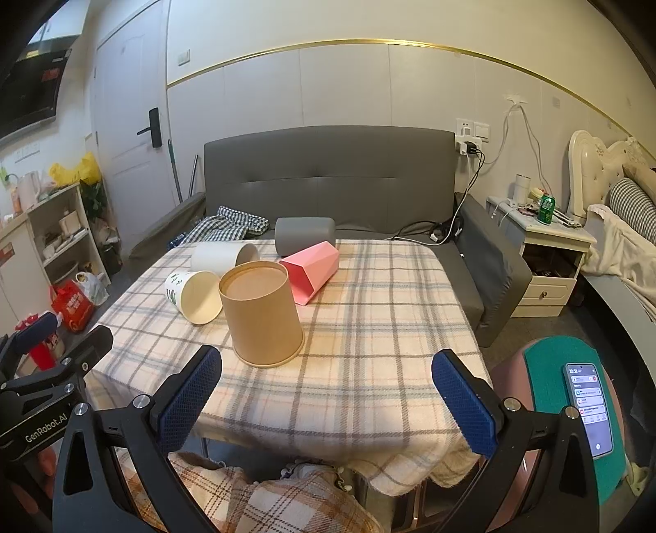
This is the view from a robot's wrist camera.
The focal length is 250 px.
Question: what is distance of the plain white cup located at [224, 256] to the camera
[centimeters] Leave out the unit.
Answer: 34.4

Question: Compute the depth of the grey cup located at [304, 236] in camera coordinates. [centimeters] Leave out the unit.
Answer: 42.3

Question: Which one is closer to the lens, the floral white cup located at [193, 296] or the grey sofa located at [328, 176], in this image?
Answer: floral white cup

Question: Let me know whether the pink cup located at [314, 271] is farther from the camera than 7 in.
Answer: Yes

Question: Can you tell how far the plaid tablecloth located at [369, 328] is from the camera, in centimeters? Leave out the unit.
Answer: 30.0

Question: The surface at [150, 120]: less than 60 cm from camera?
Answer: No

